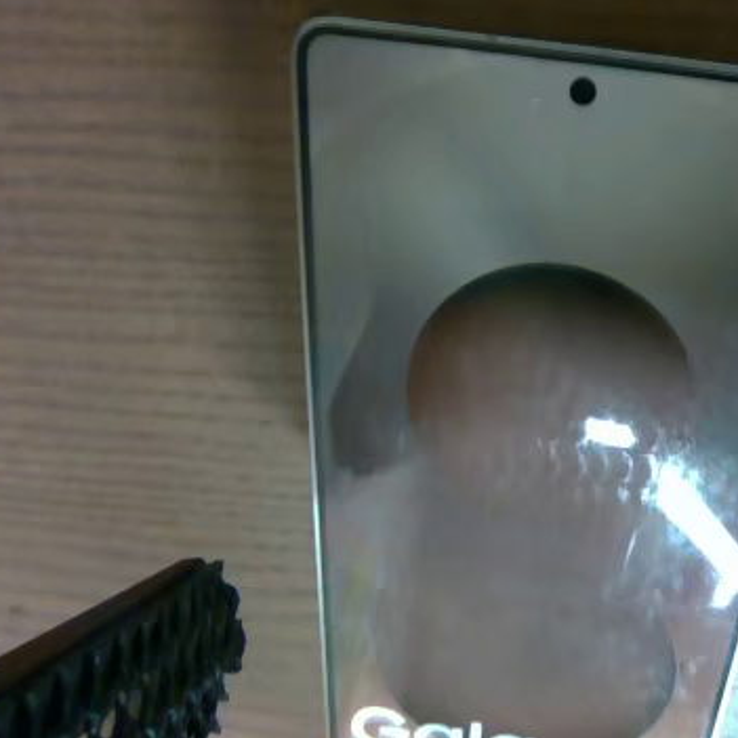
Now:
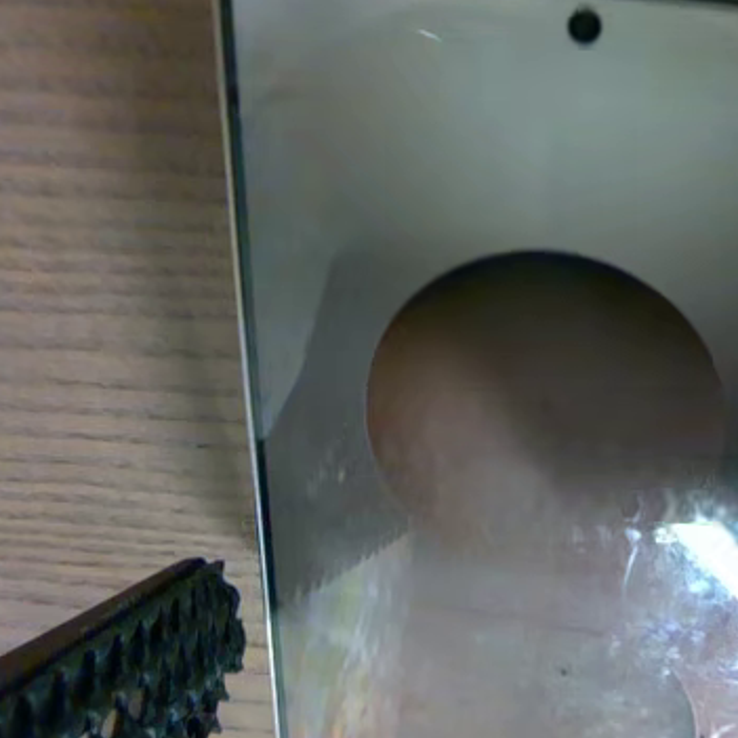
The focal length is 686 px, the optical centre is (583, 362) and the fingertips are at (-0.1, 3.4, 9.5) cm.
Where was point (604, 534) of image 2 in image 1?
[600, 494]
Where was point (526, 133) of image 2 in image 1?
[538, 171]
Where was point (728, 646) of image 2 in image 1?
[702, 588]
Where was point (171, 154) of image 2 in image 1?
[253, 184]
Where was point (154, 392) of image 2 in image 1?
[226, 377]
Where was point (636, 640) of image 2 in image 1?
[626, 585]
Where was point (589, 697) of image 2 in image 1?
[587, 635]
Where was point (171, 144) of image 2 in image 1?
[254, 176]
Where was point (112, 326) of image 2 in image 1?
[193, 323]
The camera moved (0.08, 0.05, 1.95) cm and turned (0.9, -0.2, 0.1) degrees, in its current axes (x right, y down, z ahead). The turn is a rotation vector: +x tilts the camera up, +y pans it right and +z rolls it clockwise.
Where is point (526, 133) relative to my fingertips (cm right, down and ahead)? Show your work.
Match in image 1: (538, 171)
Lens distortion: small
With the camera's turn undone = (538, 171) rotated by (-0.9, 0.2, -0.1) degrees = (540, 183)
Parallax in y = 183 − 133 = 50 px
Pixels from centre = 183 − 362 = -179 px
Depth = (focal length × move down − pixels from centre × move ahead) ÷ parallax = (686 × 0.05 − (-179) × 1.95) ÷ 50 = (34.3 − (-349.05)) ÷ 50 = 383.35 ÷ 50 = 7.7 cm
Right of the camera = (x − centre x) × depth ÷ focal length = (526 − 583) × 7.7 ÷ 686 = -0.6 cm
Down from the camera = (y − centre y) × depth ÷ focal length = (133 − 362) × 7.7 ÷ 686 = -2.6 cm
Offset = (right, down, depth) − fingertips = (-0.6, -2.6, 7.7) − (-0.1, 3.4, 9.5) = (-0.5, -6.0, -1.8) cm
Between the fingers? no
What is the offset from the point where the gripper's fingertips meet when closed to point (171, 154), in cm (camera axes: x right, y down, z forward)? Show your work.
Match in image 1: (253, 184)
Lens distortion: small
With the camera's turn undone = (253, 184) rotated by (-0.9, 0.2, -0.1) degrees = (257, 196)
Parallax in x = 257 − 171 = 86 px
Pixels from centre = 257 − 583 = -326 px
Depth = (focal length × move right − pixels from centre × move ahead) ÷ parallax = (686 × 0.08 − (-326) × 1.95) ÷ 86 = (54.88 − (-635.7)) ÷ 86 = 690.58 ÷ 86 = 8.0 cm
Right of the camera = (x − centre x) × depth ÷ focal length = (171 − 583) × 8.0 ÷ 686 = -4.8 cm
Down from the camera = (y − centre y) × depth ÷ focal length = (154 − 362) × 8.0 ÷ 686 = -2.4 cm
Offset = (right, down, depth) − fingertips = (-4.8, -2.4, 8.0) − (-0.1, 3.4, 9.5) = (-4.7, -5.8, -1.5) cm
Between the fingers? no
